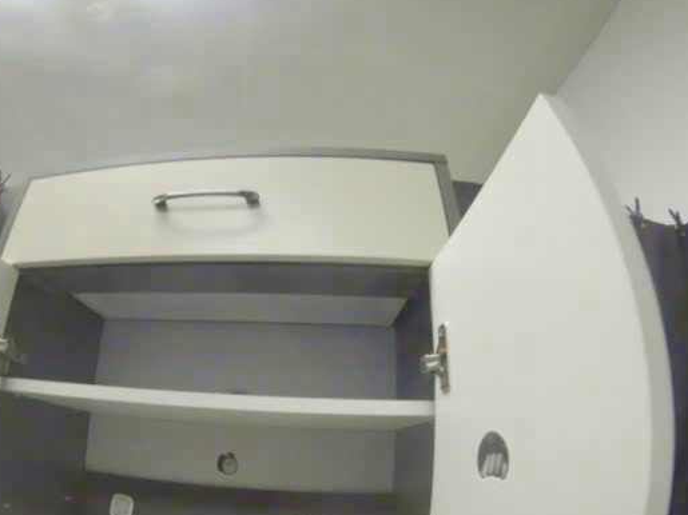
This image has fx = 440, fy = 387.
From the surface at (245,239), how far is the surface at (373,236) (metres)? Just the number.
0.134
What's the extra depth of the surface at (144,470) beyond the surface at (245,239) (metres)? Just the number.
0.078
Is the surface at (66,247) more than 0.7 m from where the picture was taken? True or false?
False.
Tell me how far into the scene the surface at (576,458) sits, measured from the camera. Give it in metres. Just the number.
0.158
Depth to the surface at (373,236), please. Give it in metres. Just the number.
0.454
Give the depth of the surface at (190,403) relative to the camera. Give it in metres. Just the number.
0.350
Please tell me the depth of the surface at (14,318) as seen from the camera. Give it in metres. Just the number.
0.388
